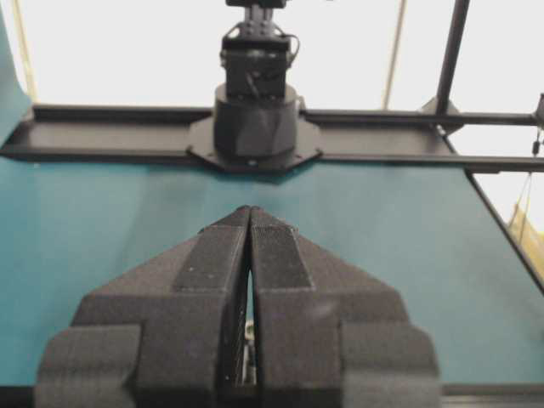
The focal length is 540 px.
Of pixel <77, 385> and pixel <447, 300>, pixel <447, 300> is lower.
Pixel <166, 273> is 31.7 cm above the table.
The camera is 37.0 cm above the table.
